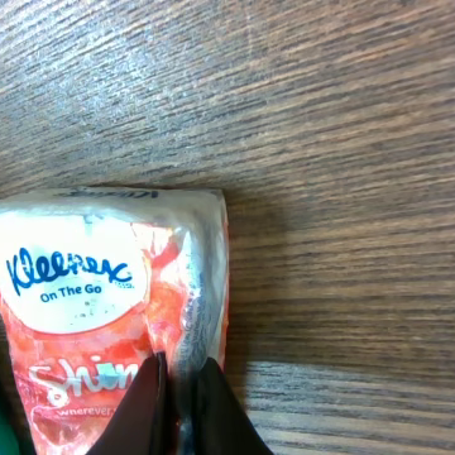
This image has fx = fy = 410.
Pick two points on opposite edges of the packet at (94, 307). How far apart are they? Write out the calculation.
True size ≈ 5.3 cm
Edge pixels: (8, 338), (226, 262)
Apparent size = √((226 − 8)² + (338 − 262)²) = 231 px
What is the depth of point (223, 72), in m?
0.079
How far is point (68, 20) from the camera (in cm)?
9.0
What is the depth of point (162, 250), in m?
0.075
